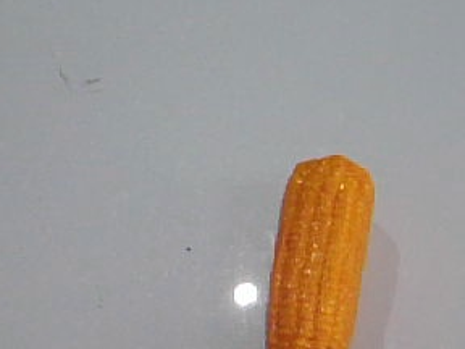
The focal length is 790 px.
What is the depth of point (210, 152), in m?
0.475
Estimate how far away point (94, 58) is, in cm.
53.3
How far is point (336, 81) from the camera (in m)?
0.496
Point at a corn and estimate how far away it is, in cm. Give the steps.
Location: (330, 193)
Endpoints: (272, 278), (359, 293)
Apparent size = √((359 − 272)² + (293 − 278)²) = 88 px
Actual size ≈ 4.2 cm
Depth = focal length × actual size / apparent size = 790 × 4.2 / 88 = 37.7 cm
